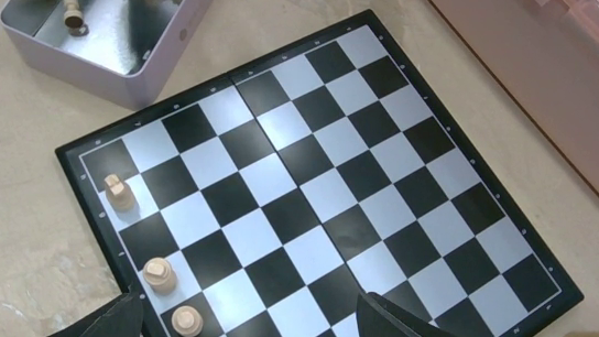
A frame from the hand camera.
Which half, bottom or top, does the light tan pawn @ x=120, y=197 occupy after the frame is given a three-quarter turn clockwise? bottom
Of the gripper's right or left sides in the wrist camera view, which one lacks the light tan pawn? right
